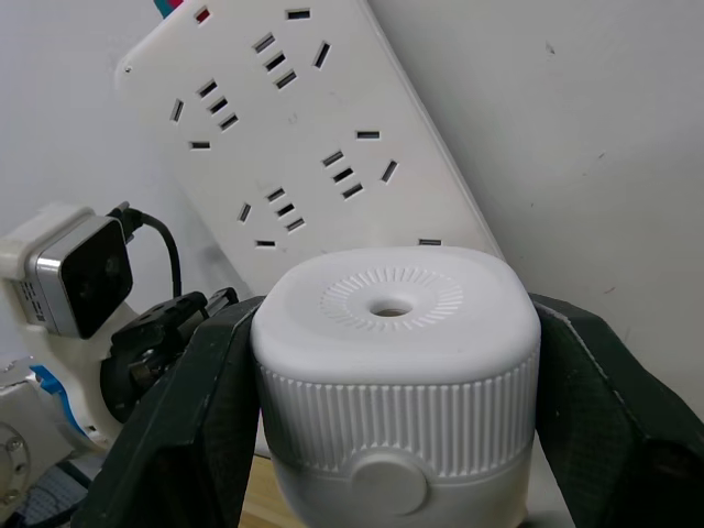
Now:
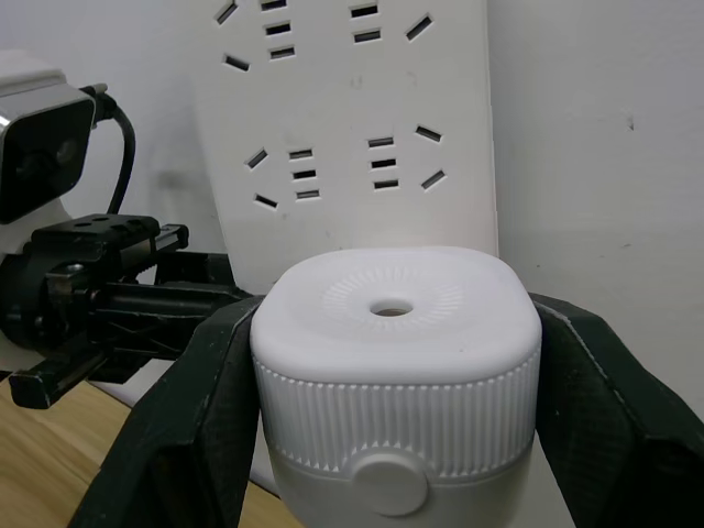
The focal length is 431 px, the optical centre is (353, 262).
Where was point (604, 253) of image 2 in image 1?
[584, 175]
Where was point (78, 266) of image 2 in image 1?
[150, 351]
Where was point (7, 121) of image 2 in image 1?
[58, 262]
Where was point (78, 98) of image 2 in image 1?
[105, 223]
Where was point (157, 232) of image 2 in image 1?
[205, 302]
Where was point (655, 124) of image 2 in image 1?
[572, 45]
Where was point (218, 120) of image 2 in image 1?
[198, 203]
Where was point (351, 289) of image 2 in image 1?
moved
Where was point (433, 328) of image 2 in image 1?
moved
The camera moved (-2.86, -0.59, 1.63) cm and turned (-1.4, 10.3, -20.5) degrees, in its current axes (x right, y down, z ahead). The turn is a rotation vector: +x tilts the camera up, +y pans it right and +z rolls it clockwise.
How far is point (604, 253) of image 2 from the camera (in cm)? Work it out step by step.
Match in image 1: (584, 175)
Lens distortion: small
Corrected for the turn = (584, 175) rotated by (1.4, -10.3, 20.5) degrees = (510, 238)
Disparity in x = 510 - 604 = -94 px
Pixels from centre = 510 - 353 = 157 px
Depth = (focal length · move right - pixels from centre · move ahead) / disparity = (431 · (-2.86) - 157 · 1.63) / (-94) = (-1232.66 - 255.91) / (-94) = -1488.57 / (-94) = 15.8 cm
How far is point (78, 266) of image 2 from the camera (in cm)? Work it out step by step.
Match in image 1: (150, 351)
Lens distortion: small
Corrected for the turn = (150, 351) rotated by (1.4, -10.3, 20.5) degrees = (28, 250)
Disparity in x = 28 - 78 = -50 px
Pixels from centre = 28 - 353 = -325 px
Depth = (focal length · move right - pixels from centre · move ahead) / disparity = (431 · (-2.86) - (-325) · 1.63) / (-50) = (-1232.66 - (-529.75)) / (-50) = -702.91 / (-50) = 14.1 cm
